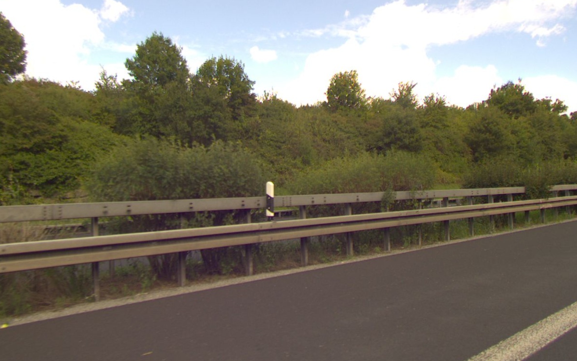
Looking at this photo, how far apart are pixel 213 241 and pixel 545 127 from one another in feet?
263

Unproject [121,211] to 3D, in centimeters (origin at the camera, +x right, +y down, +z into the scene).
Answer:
(-224, 40, 629)

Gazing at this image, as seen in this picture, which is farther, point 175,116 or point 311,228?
point 175,116

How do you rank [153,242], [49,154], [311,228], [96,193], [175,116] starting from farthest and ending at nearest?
[175,116] > [49,154] > [311,228] > [96,193] > [153,242]

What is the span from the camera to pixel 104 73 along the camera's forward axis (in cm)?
3932

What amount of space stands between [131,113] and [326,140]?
1936 centimetres

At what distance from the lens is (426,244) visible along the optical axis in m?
11.3

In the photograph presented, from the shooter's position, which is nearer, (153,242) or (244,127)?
(153,242)

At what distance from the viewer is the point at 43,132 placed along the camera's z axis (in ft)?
96.4

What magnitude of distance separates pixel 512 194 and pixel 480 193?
3.31 ft

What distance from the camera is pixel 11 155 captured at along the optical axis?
2804cm

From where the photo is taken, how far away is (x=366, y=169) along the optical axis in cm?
1022

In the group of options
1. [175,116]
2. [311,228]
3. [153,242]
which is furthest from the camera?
[175,116]

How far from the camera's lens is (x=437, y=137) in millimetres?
58936

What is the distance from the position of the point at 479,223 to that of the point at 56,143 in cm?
2683

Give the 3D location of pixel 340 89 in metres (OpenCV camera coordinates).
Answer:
(5.68, -9.57, 52.74)

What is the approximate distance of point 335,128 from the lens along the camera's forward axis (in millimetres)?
47232

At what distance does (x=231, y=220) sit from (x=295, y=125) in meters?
36.5

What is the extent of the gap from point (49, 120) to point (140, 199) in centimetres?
2789

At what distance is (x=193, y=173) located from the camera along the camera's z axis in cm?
715

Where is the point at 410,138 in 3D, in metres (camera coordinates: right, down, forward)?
(11.97, -4.03, 47.83)

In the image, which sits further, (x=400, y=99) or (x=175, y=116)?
(x=400, y=99)

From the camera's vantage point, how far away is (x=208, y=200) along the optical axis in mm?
7268
